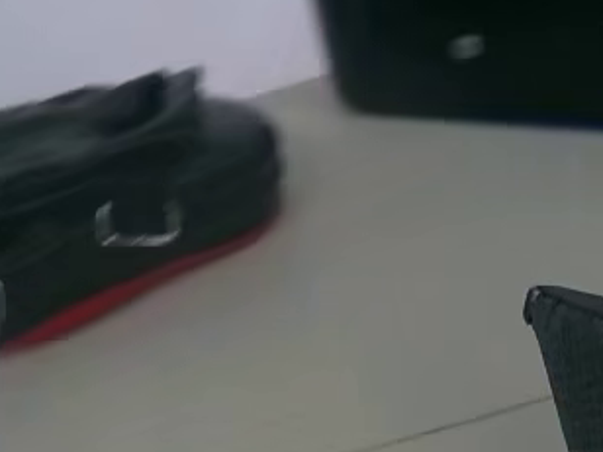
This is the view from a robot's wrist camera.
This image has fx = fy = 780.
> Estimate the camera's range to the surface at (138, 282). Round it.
0.41 meters.
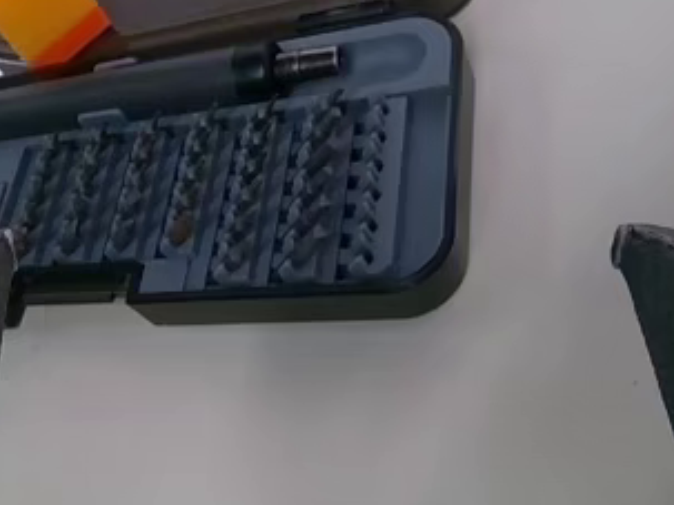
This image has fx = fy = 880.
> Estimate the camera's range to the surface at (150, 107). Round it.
0.25 meters.
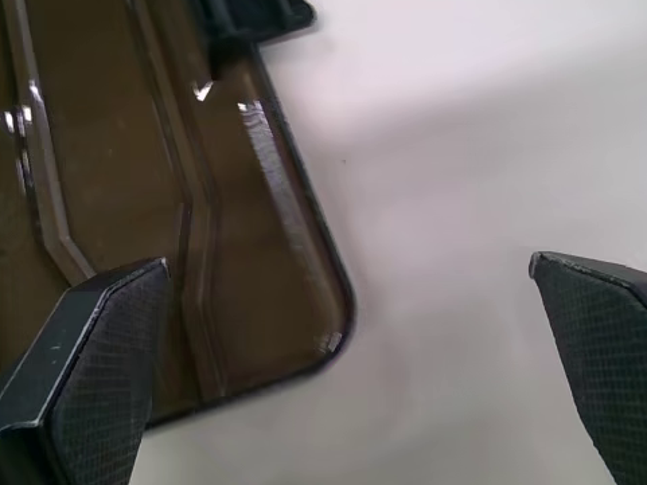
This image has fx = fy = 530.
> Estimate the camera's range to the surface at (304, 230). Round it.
0.12 meters.
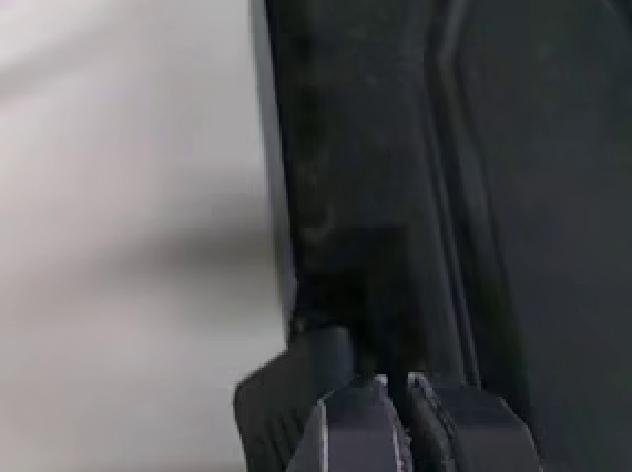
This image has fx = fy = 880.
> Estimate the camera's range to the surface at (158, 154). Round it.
0.16 meters.
